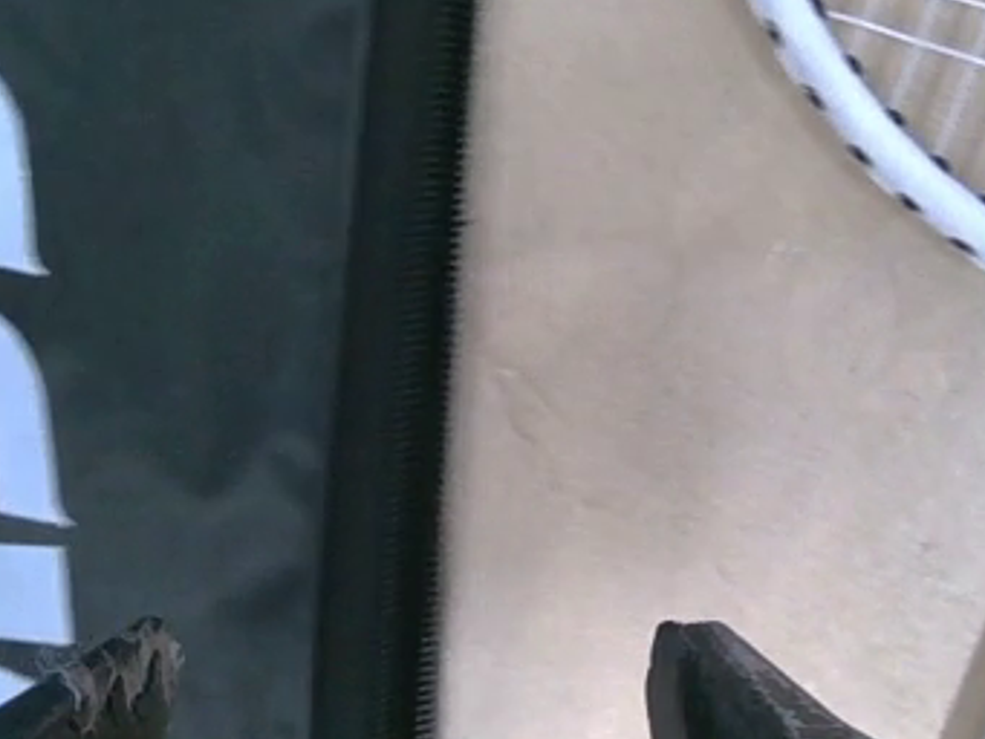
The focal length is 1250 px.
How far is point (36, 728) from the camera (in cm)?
10.5
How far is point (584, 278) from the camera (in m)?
0.194
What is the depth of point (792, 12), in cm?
17.6
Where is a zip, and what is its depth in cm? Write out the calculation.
Position in the image: (379, 662)
Opposite edges: (337, 426), (446, 432)
Span in pixels = sqrt((446 - 337)**2 + (432 - 426)**2) = 109 px
Real span ~ 1.7 cm
Depth = focal length * real span / span in pixels = 1250 * 1.7 / 109 = 19.5 cm
